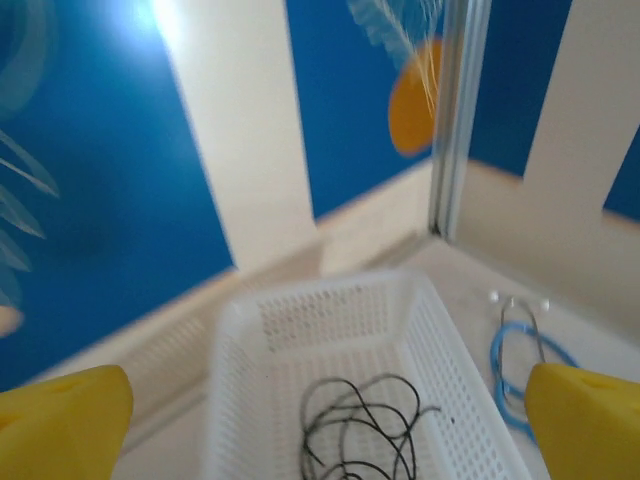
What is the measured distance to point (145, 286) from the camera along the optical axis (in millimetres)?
427

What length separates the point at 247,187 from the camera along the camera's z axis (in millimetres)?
452

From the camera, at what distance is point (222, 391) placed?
1.324 feet

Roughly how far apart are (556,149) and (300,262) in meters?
0.384

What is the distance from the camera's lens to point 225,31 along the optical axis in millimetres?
356

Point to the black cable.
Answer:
[365, 425]

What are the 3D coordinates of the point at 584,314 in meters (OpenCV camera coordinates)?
(0.367, 0.105, 0.542)

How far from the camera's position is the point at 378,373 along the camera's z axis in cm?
49.7

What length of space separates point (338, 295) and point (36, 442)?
45.4cm

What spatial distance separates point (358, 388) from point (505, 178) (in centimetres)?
38.9

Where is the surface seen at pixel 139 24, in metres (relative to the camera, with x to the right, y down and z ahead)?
(-0.145, -0.172, 0.312)

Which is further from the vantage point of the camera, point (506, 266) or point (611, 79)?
point (506, 266)

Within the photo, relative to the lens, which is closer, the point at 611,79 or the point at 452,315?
the point at 611,79

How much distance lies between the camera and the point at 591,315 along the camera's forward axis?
1.941 ft

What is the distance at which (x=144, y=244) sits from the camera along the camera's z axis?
40.4 centimetres

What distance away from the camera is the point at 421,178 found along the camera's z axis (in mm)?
665

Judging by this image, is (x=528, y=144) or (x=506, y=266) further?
(x=506, y=266)

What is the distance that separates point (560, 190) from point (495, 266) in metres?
0.149
